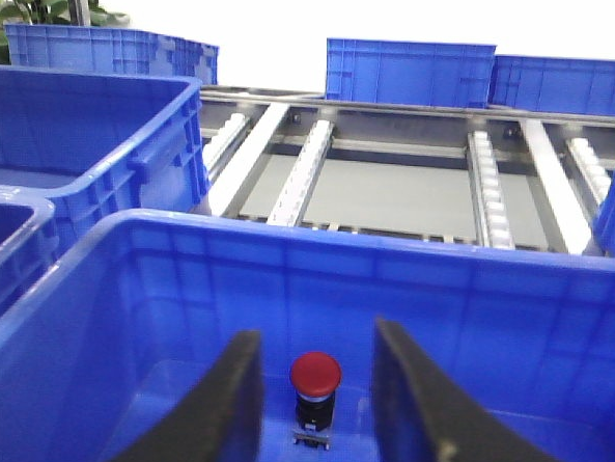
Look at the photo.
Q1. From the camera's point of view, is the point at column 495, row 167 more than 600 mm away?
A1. Yes

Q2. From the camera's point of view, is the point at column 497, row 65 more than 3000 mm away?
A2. No

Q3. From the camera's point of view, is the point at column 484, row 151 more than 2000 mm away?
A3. No

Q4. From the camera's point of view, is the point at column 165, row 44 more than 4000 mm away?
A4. No

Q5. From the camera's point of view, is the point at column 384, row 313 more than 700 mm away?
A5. No

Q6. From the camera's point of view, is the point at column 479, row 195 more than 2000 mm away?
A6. No

